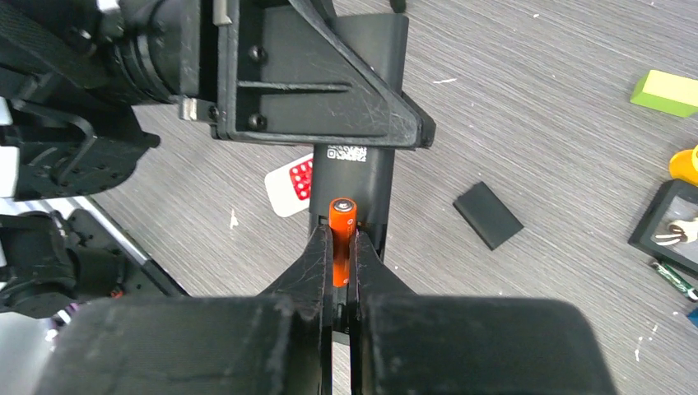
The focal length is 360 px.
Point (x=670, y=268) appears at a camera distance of 0.315 m.
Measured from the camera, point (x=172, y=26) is 0.169 m away.
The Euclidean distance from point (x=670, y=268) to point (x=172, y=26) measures 0.424 m.
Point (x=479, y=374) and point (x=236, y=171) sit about 0.434 m from each other.
